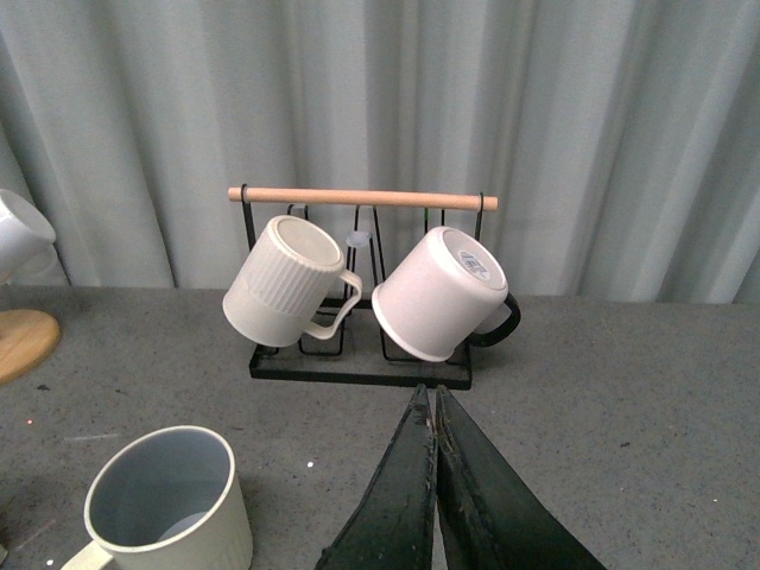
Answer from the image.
**Measured horizontally, which is nearer the left border of the photo: the smooth white mug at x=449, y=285 or the cup?**
the cup

**Turn the picture upside down. Is the cup now to the left or right of the smooth white mug?**
right

**Is the wooden bar's pixel x-coordinate greater than half the image width?**
no

